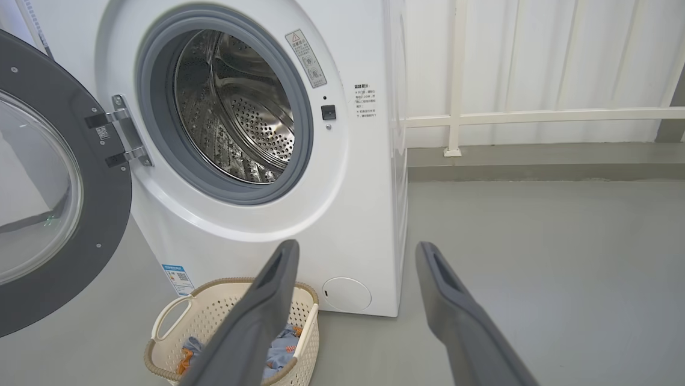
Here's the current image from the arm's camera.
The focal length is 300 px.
From where the picture was taken, point (497, 61) is about 109 cm away.
The z-distance from the camera to point (338, 221) is 53 cm.
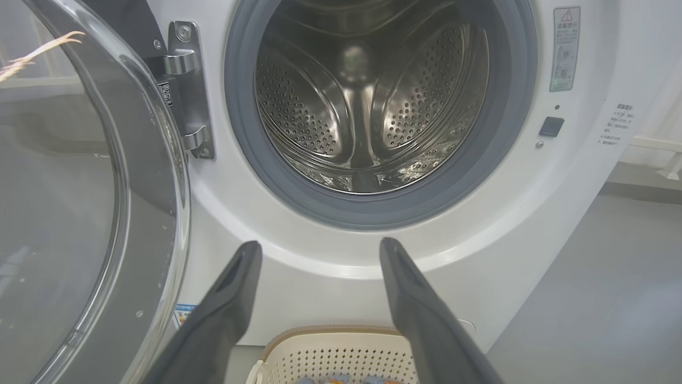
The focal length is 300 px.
From where the picture was taken, point (361, 307) is about 47 cm away.
The z-distance from the camera to point (509, 158) is 37 cm.
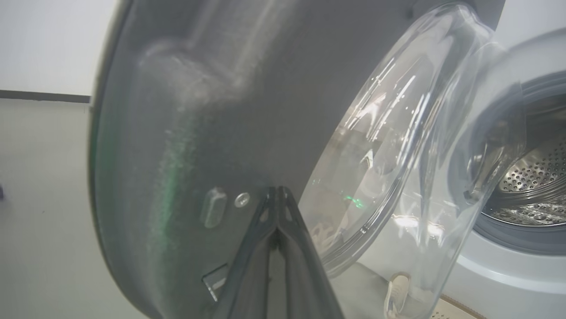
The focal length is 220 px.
From where the picture was taken, point (471, 256) is about 43 cm away.
The z-distance from the camera to point (519, 237) is 39 cm.
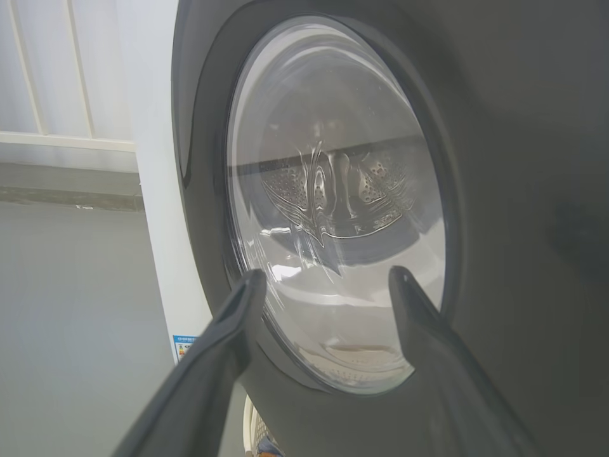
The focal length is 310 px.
From where the picture was taken, point (136, 122) is about 40 cm away.
The z-distance from the camera to point (148, 57) is 37 cm.
